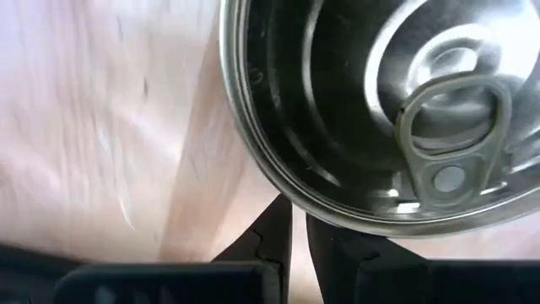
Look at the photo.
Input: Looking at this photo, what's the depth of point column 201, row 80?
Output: ~103 millimeters
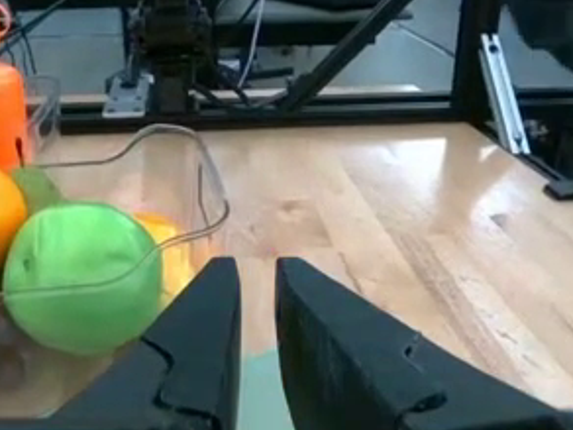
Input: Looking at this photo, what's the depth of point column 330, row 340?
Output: ~78 millimeters
